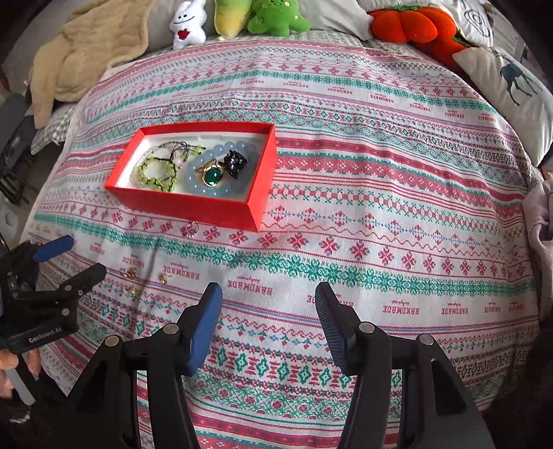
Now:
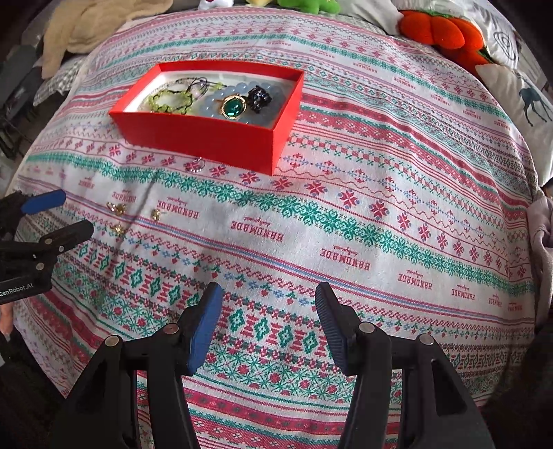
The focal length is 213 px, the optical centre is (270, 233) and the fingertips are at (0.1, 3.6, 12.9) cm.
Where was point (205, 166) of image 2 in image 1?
[198, 230]
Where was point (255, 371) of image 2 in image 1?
[260, 400]
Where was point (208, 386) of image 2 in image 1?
[224, 414]
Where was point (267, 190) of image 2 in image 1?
[254, 249]
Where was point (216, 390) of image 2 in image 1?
[231, 417]
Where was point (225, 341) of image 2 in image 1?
[233, 379]
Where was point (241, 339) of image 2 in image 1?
[246, 377]
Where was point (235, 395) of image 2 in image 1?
[246, 420]
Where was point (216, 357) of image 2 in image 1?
[228, 392]
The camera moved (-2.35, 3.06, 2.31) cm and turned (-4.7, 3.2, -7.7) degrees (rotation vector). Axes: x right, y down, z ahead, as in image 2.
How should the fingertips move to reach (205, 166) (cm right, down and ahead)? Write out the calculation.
Same point in image 1: (198, 230)
Lens distortion: too large to triangulate
Estimated depth: about 18.3 cm
Right of the camera: about -6.0 cm
Down from the camera: about -6.2 cm
Offset = (right, down, depth) - fingertips = (-6.0, -6.2, 18.3) - (0.1, 3.6, 12.9) = (-6.1, -9.8, 5.4) cm
If I closed now, would that point be between the fingertips? no
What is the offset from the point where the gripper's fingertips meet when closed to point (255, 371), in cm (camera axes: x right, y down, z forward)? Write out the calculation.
Same point in image 1: (260, 400)
Lens distortion: too large to triangulate
Estimated depth: about 11.9 cm
Right of the camera: about -1.0 cm
Down from the camera: about 9.2 cm
Offset = (right, down, depth) - fingertips = (-1.0, 9.2, 11.9) - (0.1, 3.6, 12.9) = (-1.1, 5.6, -1.0) cm
If I closed now, would that point be between the fingertips? no
